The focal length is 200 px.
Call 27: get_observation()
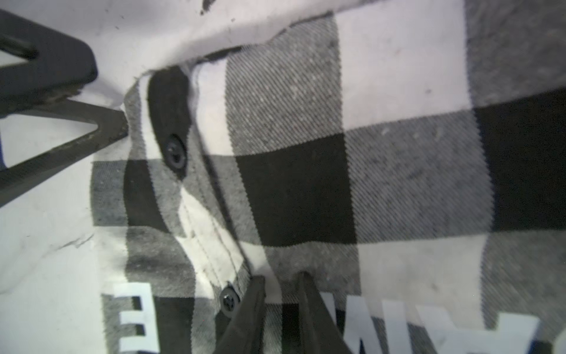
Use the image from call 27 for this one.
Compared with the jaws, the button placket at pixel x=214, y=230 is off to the left.
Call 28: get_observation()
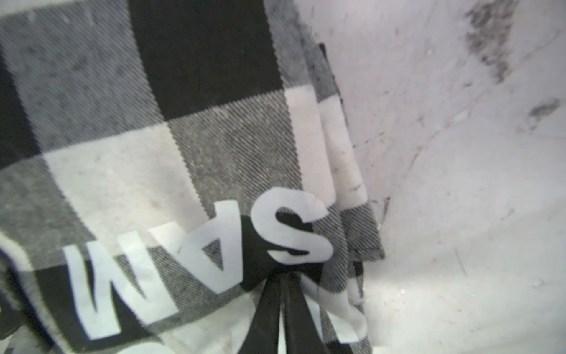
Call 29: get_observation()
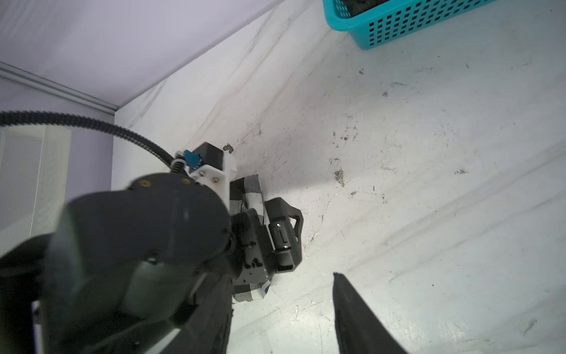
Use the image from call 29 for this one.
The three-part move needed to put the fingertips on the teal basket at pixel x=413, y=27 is 0.201 m right, 0.134 m up and 0.287 m forward.
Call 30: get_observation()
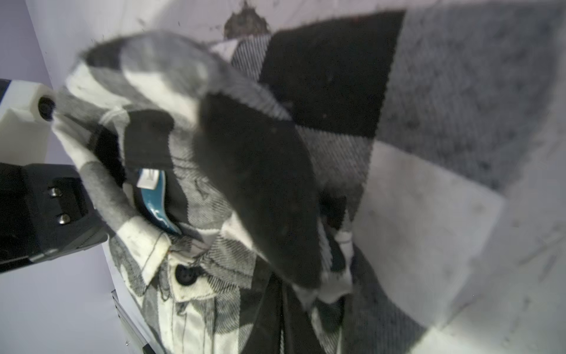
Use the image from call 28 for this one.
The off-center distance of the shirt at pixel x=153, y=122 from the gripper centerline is 0.040 m left.
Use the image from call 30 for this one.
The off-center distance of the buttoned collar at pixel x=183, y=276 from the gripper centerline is 0.049 m left.
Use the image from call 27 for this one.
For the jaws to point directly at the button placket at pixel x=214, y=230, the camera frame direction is up.
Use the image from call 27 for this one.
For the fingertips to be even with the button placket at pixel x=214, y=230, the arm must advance 0.018 m.
